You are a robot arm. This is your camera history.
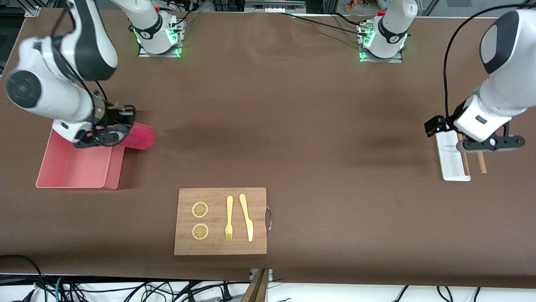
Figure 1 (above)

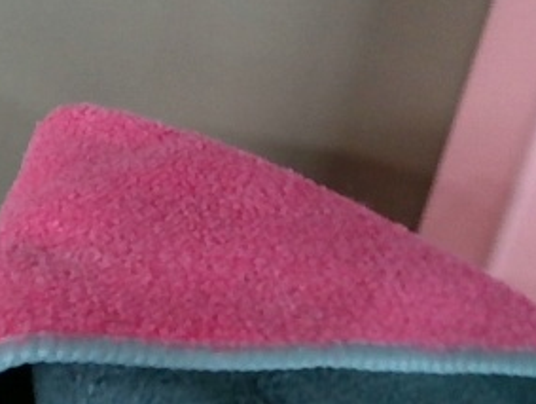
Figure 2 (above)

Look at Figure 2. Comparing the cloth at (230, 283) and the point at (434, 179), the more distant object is the point at (434, 179).
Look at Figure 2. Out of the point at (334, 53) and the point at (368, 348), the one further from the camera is the point at (334, 53).
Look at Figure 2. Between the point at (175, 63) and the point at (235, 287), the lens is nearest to the point at (235, 287).
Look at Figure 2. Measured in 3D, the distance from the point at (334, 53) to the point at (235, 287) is 9 inches.
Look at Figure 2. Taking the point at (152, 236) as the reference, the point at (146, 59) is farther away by 7 inches.
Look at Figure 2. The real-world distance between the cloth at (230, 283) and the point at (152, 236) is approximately 1 inch.
